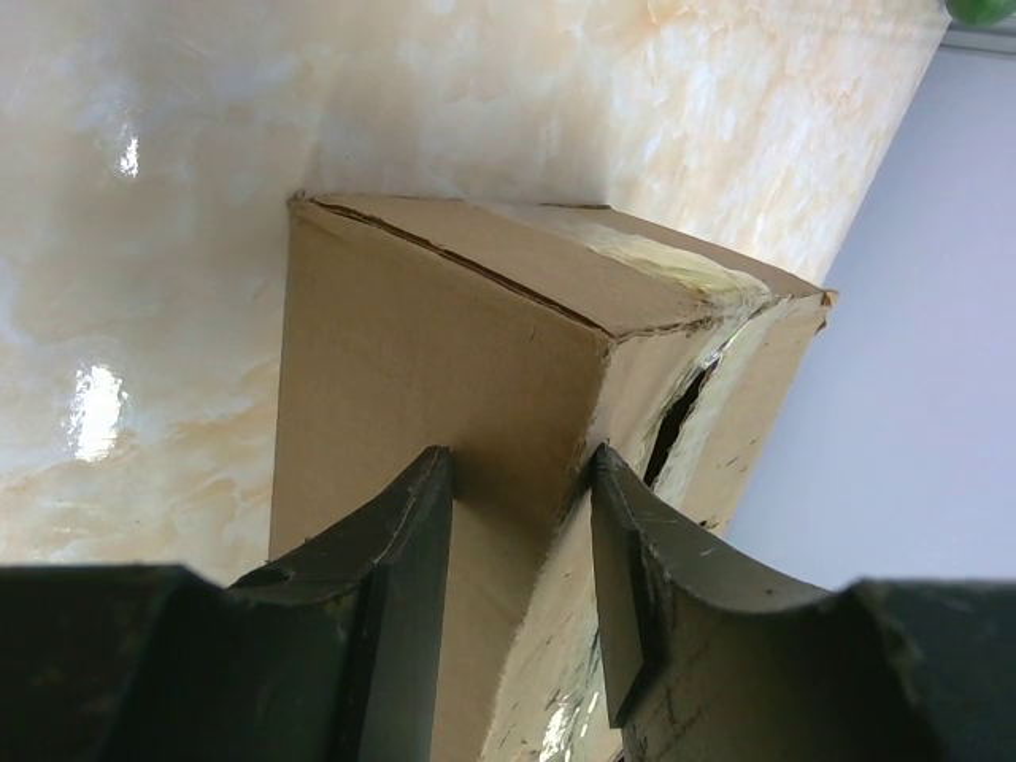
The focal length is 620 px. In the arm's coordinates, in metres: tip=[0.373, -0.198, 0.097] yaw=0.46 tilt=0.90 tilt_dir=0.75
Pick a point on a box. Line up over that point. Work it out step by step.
Box: at (431, 351)
Spot straight below the gripper: (315, 341)
Error right in the picture: about -0.005 m, ignoring height (the point only appears right of the landing spot because of the viewpoint)
Error up in the picture: about 0.025 m
Picture right, in the arm's axes = (cos(yaw), sin(yaw)) = (cos(0.46), sin(0.46)) = (0.896, 0.444)
Picture up, in the arm's axes = (-sin(yaw), cos(yaw)) = (-0.444, 0.896)
Move = error right * picture right + error up * picture up = -0.005 * (0.896, 0.444) + 0.025 * (-0.444, 0.896) = (-0.016, 0.020) m
Target = tip + move = (0.373, -0.198) + (-0.016, 0.020) = (0.357, -0.178) m
Length of the move = sqrt((-0.016)^2 + 0.020^2) = 0.026 m
Lined up already (within 0.02 m)? 0.026 >= 0.02, so no
